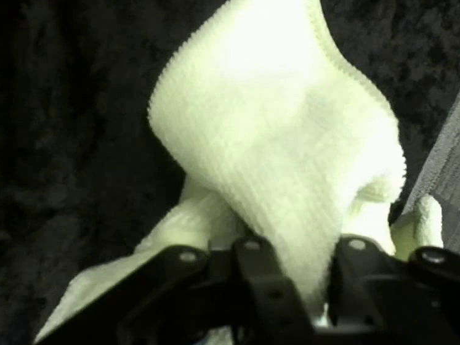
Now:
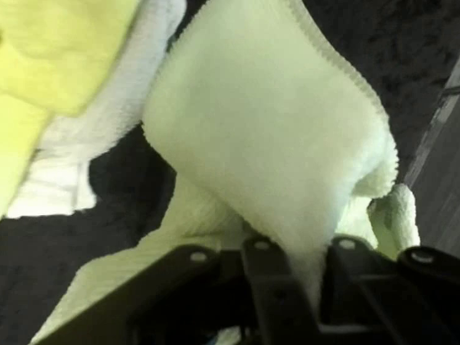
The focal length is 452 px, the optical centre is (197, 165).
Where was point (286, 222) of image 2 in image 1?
moved
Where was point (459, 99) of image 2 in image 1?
hidden
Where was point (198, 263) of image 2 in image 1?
on the gripper
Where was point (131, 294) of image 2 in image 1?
on the gripper
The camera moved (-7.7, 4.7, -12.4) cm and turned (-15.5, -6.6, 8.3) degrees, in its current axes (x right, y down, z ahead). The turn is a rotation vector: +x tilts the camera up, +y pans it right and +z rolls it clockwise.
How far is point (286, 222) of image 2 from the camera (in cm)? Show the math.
Match in image 1: it moved, so can't triangulate
Depth: about 13.1 cm
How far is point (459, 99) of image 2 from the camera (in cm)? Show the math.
Match in image 1: hidden, so can't triangulate
Depth: about 136.6 cm
